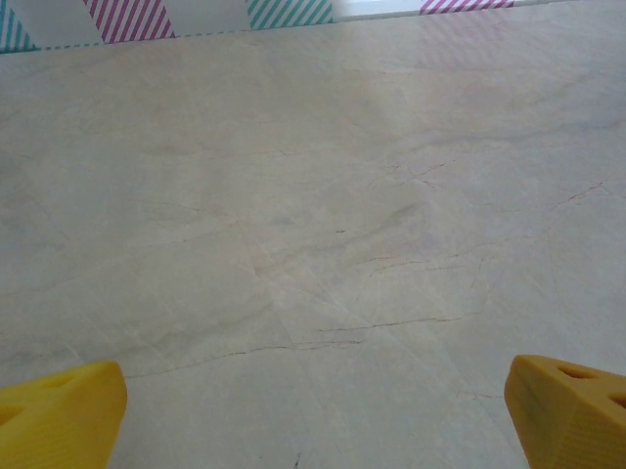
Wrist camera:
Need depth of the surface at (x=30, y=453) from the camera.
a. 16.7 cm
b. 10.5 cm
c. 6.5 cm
c

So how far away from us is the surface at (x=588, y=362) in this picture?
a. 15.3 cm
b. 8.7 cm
a

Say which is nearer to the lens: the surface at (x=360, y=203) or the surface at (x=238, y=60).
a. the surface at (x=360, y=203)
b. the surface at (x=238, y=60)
a

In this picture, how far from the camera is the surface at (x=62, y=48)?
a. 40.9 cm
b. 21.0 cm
a

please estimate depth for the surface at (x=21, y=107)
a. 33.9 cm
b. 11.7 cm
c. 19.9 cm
a

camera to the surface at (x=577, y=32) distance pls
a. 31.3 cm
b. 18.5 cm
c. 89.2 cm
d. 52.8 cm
a

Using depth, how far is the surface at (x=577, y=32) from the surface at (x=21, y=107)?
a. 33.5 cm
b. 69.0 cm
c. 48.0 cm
c

